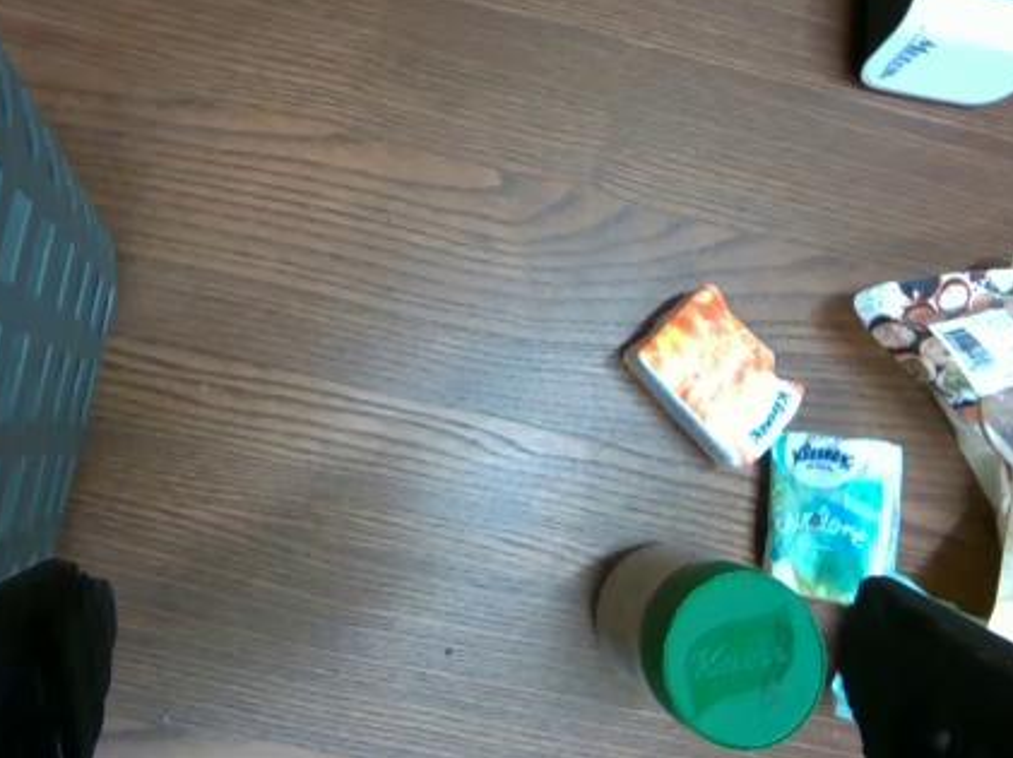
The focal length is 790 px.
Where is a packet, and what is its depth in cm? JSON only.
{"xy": [836, 475], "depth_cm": 35.7}
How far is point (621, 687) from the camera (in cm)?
36.8
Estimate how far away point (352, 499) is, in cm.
36.5
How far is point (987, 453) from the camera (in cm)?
38.2
